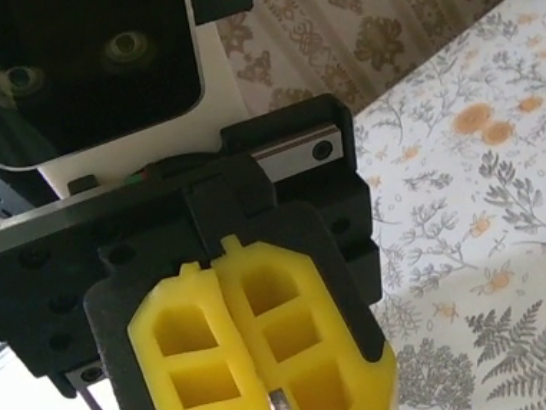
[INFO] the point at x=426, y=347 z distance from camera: 0.397 m
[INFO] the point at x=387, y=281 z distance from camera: 0.463 m
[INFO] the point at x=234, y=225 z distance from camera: 0.122 m
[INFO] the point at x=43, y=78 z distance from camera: 0.098 m
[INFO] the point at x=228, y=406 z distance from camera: 0.101 m
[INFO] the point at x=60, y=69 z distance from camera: 0.098 m
